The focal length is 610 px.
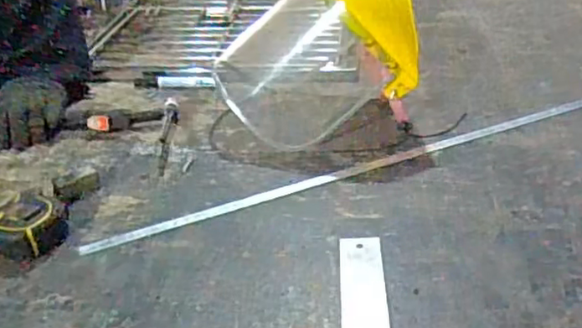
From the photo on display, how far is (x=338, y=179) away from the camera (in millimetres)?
757

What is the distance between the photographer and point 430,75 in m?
1.006

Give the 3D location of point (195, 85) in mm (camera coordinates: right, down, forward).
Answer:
(-151, -124, 1003)

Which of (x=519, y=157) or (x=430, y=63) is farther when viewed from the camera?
(x=430, y=63)

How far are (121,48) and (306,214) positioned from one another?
2.111 ft

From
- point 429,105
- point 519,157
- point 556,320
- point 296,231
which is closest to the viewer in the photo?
point 556,320

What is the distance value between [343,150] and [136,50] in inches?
21.41

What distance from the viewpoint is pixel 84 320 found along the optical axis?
0.589m

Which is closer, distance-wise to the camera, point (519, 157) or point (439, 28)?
point (519, 157)

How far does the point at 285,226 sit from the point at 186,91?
0.391 m

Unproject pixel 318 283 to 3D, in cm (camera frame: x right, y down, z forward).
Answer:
(2.8, 11.9, 60.8)

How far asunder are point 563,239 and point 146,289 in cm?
43.6

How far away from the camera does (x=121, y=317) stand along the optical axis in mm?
589

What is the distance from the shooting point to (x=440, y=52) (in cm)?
108.4

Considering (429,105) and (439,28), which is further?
(439,28)

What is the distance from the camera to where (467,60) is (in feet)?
3.420

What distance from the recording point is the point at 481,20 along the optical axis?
46.91 inches

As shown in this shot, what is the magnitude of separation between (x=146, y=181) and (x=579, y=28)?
85.2 cm

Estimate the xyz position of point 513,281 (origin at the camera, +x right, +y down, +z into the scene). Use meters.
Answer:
(0.221, 0.116, 0.592)

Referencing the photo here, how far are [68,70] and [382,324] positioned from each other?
644 millimetres

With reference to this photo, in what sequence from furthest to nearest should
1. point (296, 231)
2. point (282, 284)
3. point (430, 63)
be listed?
point (430, 63), point (296, 231), point (282, 284)

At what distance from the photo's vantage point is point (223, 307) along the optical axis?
1.939 ft

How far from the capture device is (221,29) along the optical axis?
1.247m
